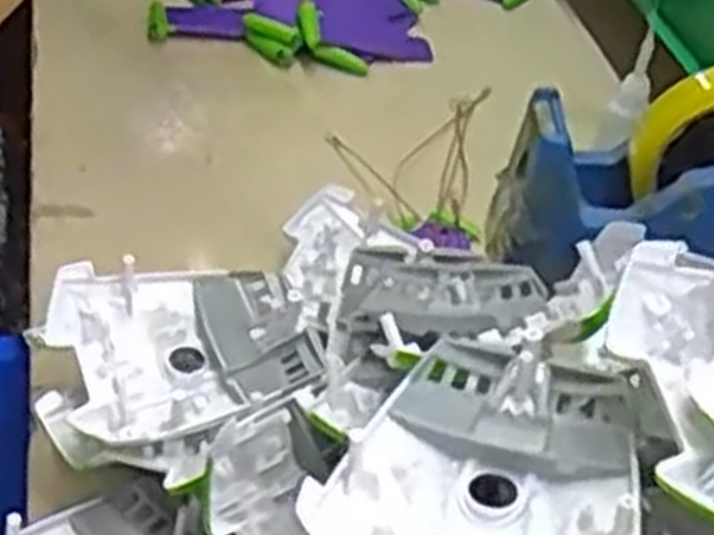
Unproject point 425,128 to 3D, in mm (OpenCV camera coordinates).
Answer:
(40, -85, 761)

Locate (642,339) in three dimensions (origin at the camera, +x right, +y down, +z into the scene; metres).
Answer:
(0.089, 0.023, 0.398)

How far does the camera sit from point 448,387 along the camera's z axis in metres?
0.431

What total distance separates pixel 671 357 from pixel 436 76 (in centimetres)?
44.4

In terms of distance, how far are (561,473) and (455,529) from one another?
0.133ft

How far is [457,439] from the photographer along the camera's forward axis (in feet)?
1.346

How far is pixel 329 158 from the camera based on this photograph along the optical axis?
2.391 feet

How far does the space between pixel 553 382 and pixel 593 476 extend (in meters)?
0.040

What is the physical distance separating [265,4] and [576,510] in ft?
1.739

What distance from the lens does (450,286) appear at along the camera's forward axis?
21.26 inches

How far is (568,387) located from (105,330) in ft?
0.700

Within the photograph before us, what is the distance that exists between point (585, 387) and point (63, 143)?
40.5 centimetres

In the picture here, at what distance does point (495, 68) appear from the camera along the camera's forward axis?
2.700 ft

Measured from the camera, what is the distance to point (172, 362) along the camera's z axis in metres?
0.534

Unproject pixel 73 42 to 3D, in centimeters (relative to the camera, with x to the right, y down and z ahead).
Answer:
(-18.7, -14.8, 79.7)

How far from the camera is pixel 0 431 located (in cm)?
68.2

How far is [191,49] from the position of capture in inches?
32.25

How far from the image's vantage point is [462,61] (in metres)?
0.825
